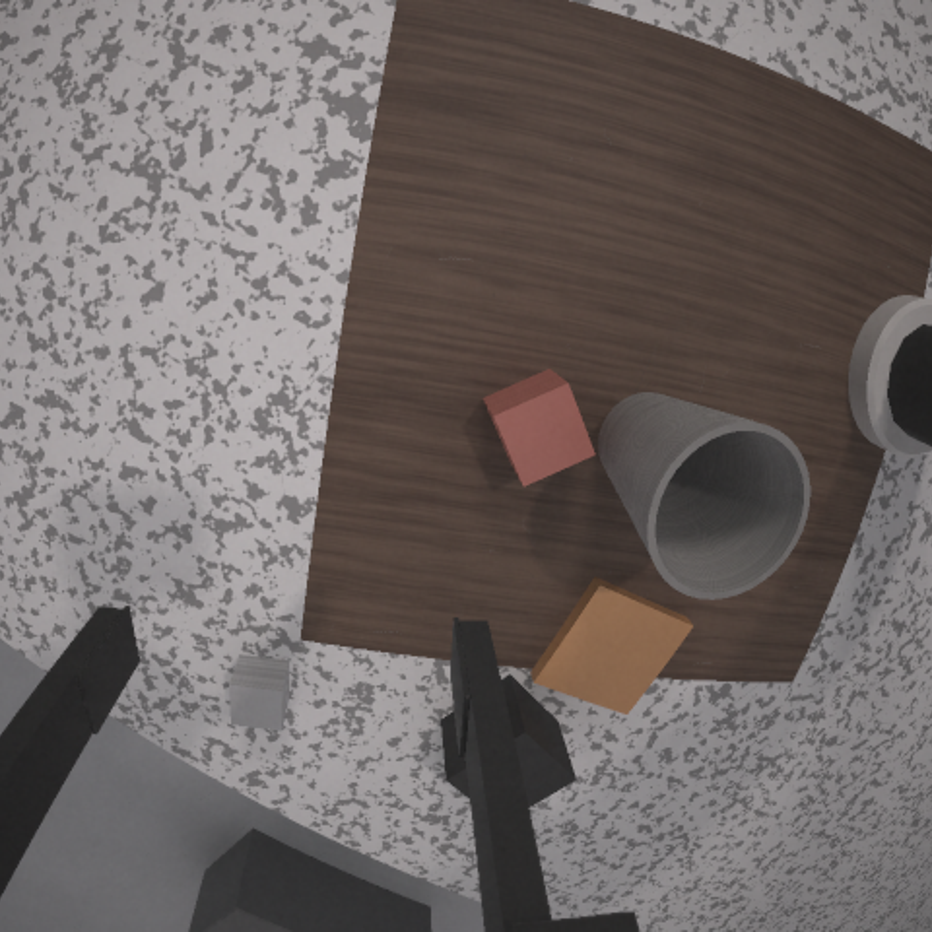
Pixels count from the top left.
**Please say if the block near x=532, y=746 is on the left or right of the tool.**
right

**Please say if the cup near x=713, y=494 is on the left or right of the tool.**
right

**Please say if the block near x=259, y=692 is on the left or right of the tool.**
left

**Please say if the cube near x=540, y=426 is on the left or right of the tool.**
right

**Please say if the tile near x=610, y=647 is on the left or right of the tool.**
right

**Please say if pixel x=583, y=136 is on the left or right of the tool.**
right

